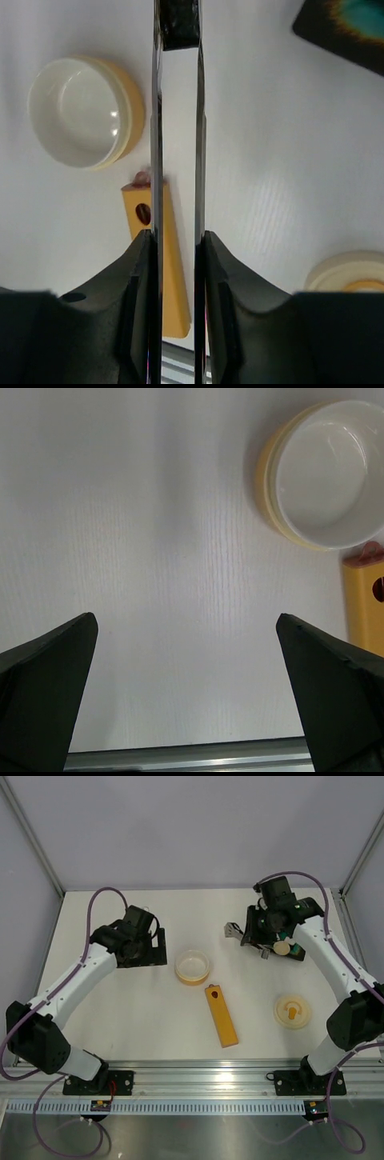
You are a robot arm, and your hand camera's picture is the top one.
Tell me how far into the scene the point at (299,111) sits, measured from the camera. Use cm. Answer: approximately 30.2 cm
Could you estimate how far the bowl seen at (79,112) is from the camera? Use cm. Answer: approximately 36.5 cm
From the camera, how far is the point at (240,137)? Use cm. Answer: approximately 32.4 cm
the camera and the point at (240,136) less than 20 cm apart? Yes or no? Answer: no
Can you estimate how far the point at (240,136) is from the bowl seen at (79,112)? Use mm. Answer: approximately 191 mm
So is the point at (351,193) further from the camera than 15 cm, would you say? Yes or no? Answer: yes
